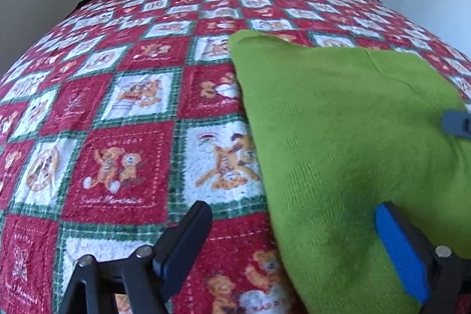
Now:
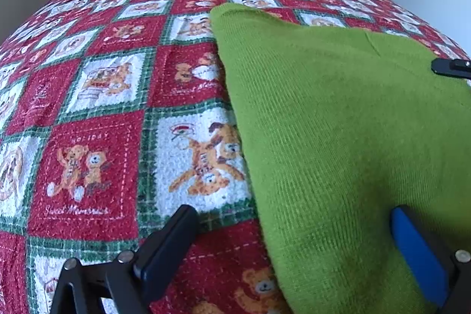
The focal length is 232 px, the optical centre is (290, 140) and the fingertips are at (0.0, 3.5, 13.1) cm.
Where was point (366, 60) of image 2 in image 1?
[364, 76]
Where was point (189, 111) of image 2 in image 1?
[213, 122]
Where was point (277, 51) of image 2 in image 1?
[286, 72]
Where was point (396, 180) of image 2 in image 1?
[384, 179]
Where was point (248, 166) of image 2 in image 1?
[261, 169]
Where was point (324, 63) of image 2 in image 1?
[327, 80]
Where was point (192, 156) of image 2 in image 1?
[216, 158]
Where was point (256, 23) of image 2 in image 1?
[268, 48]
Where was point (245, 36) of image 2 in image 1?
[258, 60]
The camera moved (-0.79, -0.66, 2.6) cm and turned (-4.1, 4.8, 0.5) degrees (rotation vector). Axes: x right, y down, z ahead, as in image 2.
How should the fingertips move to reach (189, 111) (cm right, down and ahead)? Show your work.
In image 1: (213, 122)
Lens distortion: small
With the camera's turn undone = (213, 122) rotated by (4.1, -4.8, -0.5) degrees = (190, 105)
Disparity in y = 105 − 111 = -6 px, too small to triangulate
Depth ≈ 14.6 cm
Right of the camera ≈ -6.9 cm
Down from the camera ≈ -2.0 cm
Offset = (right, down, depth) − fingertips = (-6.9, -2.0, 14.6) − (0.0, 3.5, 13.1) = (-6.9, -5.5, 1.5) cm
Between the fingers? no
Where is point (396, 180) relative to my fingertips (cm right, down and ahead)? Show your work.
In image 1: (384, 179)
Lens distortion: noticeable, but triangulation still works here
With the camera's turn undone = (384, 179) rotated by (4.1, -4.8, -0.5) degrees = (362, 161)
Disparity in x = 362 − 396 = -34 px
Pixels from centre = 362 − 290 = 72 px
Depth = (focal length × move right − pixels from centre × move ahead) ÷ disparity = (232 × (-0.79) − 72 × 2.6) ÷ (-34) = (-183.28 − 187.2) ÷ (-34) = -370.48 ÷ (-34) = 10.9 cm
Right of the camera ≈ 5.5 cm
Down from the camera ≈ 2.1 cm
Offset = (right, down, depth) − fingertips = (5.5, 2.1, 10.9) − (0.0, 3.5, 13.1) = (5.5, -1.4, -2.2) cm
Between the fingers? no
